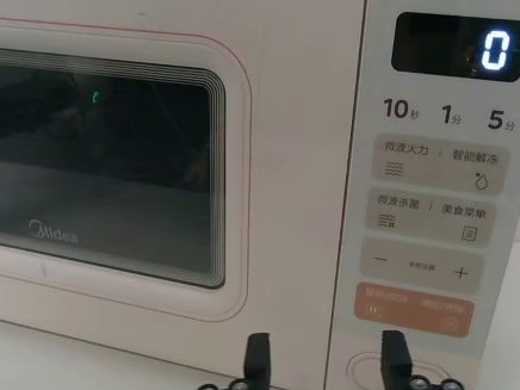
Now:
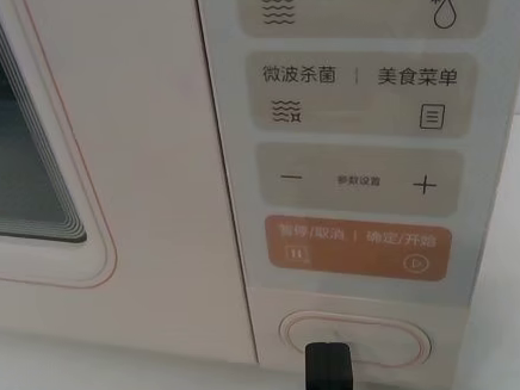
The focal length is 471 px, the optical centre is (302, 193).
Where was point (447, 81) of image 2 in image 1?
[480, 216]
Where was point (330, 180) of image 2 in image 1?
[404, 264]
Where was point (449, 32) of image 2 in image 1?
[482, 191]
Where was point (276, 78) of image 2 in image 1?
[384, 202]
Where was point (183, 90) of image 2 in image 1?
[327, 201]
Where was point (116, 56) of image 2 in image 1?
[293, 178]
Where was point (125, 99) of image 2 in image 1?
[290, 201]
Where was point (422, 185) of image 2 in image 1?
[459, 273]
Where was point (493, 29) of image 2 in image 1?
[505, 192]
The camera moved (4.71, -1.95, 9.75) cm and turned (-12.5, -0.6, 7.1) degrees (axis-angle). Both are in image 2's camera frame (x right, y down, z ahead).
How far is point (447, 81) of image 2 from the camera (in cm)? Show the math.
In image 1: (480, 216)
Lens distortion: small
Corrected for the turn = (480, 216) rotated by (12.5, 0.6, -7.1) degrees = (484, 89)
Shift in x = 484 - 447 = 37 px
Pixels from centre = 484 - 302 = 182 px
Depth = (focal length * move right - pixels from centre * move ahead) / shift = (471 * 4.71 - 182 * 9.75) / 37 = (2218.41 - 1774.5) / 37 = 443.91 / 37 = 12.0 cm
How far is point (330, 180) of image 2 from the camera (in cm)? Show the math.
In image 1: (404, 264)
Lens distortion: small
Corrected for the turn = (404, 264) rotated by (12.5, 0.6, -7.1) degrees = (410, 148)
Shift in x = 410 - 330 = 80 px
Pixels from centre = 410 - 302 = 108 px
Depth = (focal length * move right - pixels from centre * move ahead) / shift = (471 * 4.71 - 108 * 9.75) / 80 = (2218.41 - 1053) / 80 = 1165.41 / 80 = 14.6 cm
